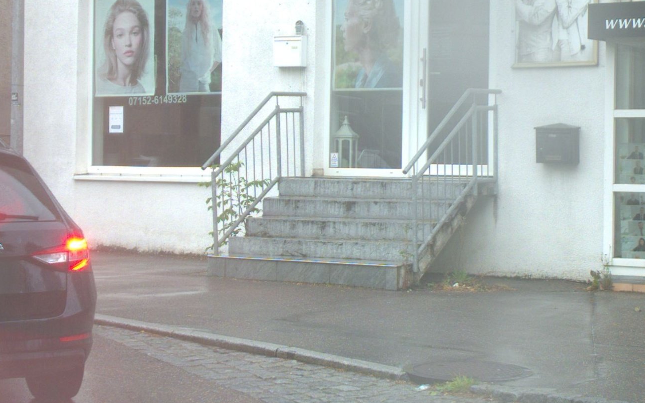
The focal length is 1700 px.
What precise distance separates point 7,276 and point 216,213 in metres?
10.3

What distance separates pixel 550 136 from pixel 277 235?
2.80 m

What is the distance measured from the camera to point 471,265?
16.6m

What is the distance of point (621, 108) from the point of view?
15465 mm

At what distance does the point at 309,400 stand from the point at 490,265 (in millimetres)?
7007

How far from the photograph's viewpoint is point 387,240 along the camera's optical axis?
1585 cm

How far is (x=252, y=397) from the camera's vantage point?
9703 millimetres

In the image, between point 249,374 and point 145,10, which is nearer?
point 249,374

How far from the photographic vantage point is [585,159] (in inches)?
622

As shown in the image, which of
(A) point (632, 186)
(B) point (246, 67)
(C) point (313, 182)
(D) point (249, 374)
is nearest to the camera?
(D) point (249, 374)

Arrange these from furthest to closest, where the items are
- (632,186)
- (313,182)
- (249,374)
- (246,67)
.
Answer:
(246,67)
(313,182)
(632,186)
(249,374)

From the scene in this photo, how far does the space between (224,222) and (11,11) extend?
6606 millimetres

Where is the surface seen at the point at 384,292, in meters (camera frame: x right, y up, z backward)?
(0.55, -0.80, -15.13)

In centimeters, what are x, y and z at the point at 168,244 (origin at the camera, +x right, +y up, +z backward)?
(-171, -48, -1890)

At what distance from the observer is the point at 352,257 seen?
15751 millimetres

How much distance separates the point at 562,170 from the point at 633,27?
1734 millimetres

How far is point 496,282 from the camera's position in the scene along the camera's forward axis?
15639mm

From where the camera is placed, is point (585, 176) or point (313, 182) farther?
point (313, 182)

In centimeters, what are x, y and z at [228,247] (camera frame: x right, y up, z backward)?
(-102, -49, -1841)

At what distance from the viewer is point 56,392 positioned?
822 centimetres

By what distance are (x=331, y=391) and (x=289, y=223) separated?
21.5 feet

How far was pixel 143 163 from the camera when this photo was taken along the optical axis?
70.9ft

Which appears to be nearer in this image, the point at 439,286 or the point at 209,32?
the point at 439,286
